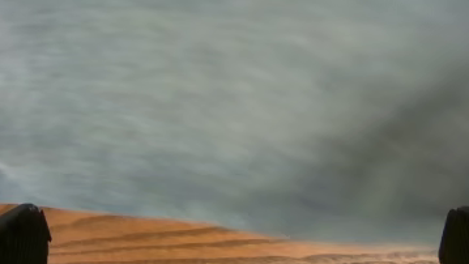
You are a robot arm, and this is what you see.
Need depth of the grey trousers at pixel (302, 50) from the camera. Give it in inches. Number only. 9.9
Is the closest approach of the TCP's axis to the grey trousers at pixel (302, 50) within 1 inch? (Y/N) N
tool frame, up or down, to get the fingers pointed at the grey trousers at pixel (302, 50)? down
